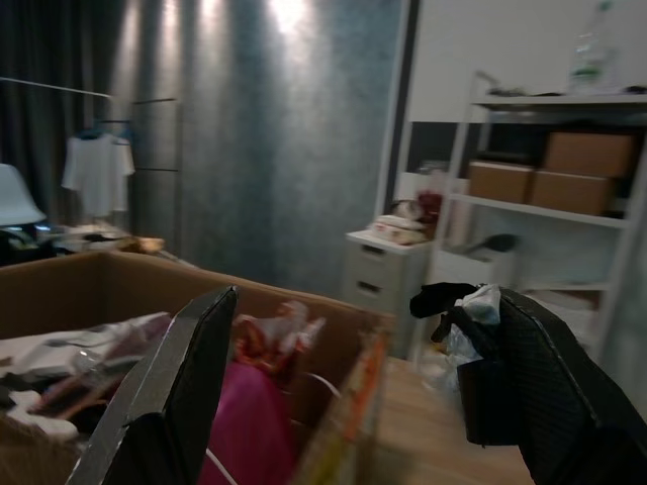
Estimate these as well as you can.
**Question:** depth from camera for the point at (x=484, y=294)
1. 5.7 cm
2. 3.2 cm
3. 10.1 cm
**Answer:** 3

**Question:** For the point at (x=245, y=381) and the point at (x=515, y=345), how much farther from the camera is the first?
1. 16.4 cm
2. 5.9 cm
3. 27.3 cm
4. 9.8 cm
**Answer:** 3

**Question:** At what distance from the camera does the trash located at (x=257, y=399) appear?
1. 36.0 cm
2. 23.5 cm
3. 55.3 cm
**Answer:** 1

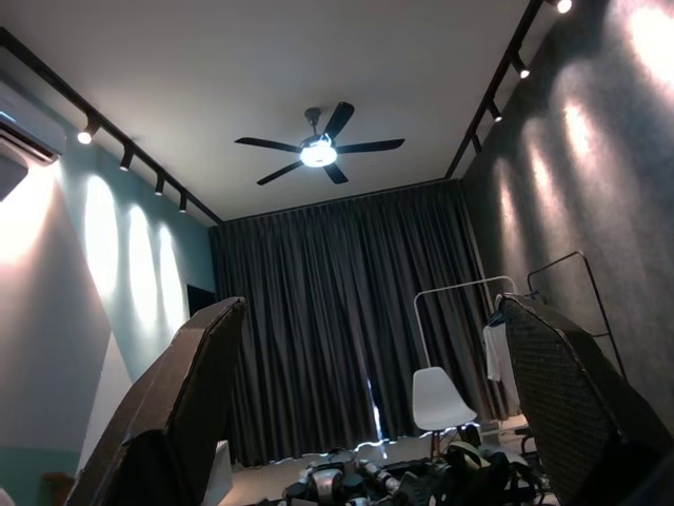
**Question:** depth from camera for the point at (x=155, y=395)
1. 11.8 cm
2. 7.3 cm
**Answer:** 2

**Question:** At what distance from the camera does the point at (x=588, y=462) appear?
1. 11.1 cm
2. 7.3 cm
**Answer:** 2

